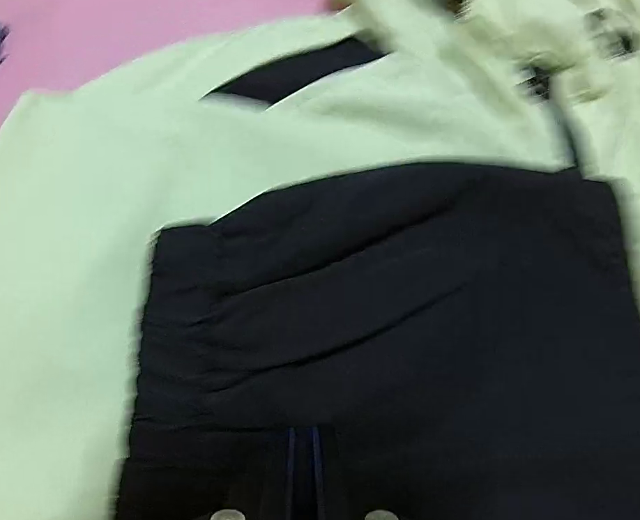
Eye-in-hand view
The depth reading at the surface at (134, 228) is 146 mm.
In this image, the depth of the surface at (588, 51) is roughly 181 mm.
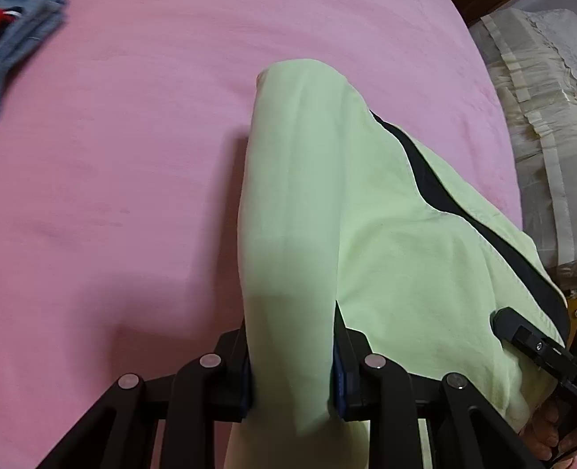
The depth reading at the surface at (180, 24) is 251 mm.
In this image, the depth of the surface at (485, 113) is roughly 483 mm.
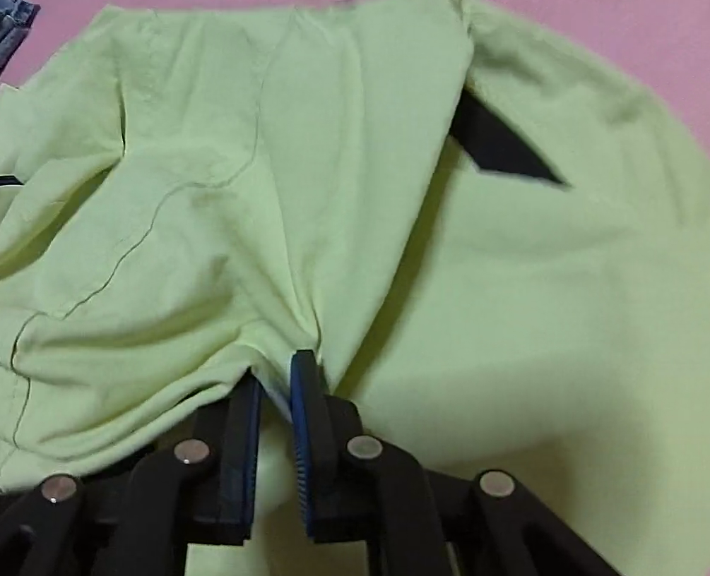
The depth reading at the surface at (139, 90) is 199 mm.
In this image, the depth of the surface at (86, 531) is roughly 58 mm.
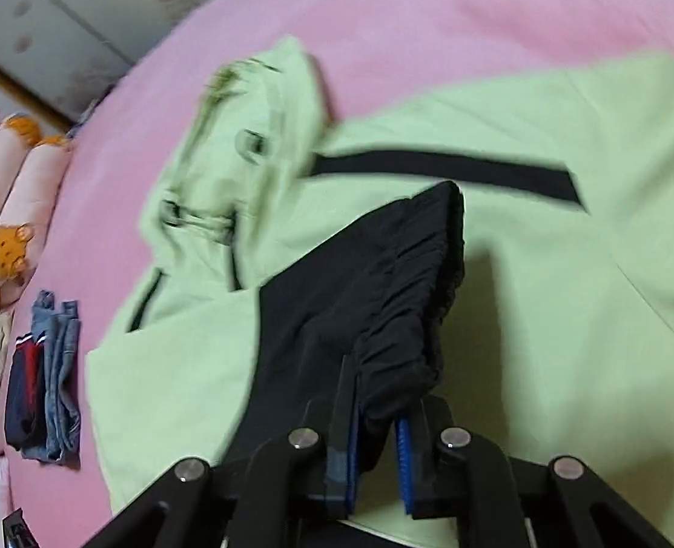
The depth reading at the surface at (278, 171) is 286 mm.
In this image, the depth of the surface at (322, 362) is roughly 154 mm.
